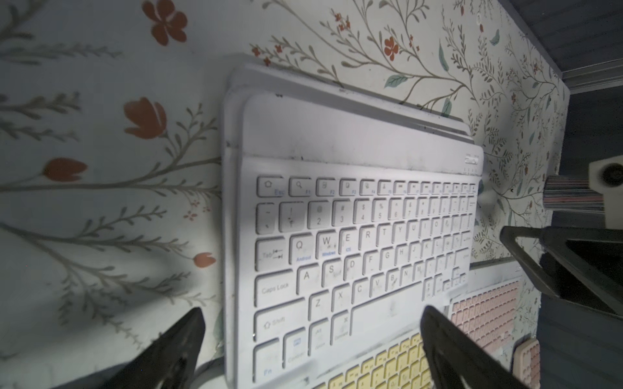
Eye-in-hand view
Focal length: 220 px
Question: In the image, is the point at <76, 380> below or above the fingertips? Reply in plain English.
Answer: The point at <76, 380> appears below the fingertips in the image.

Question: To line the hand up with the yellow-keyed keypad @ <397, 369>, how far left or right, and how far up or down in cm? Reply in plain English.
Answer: 8.1 cm to the right and 14.3 cm down in the tool frame.

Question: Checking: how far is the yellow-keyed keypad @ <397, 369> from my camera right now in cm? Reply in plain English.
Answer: I'd estimate 20.6 cm.

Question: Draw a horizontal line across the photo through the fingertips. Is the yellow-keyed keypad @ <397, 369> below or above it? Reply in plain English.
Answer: In the photo, the yellow-keyed keypad @ <397, 369> is below the fingertips.

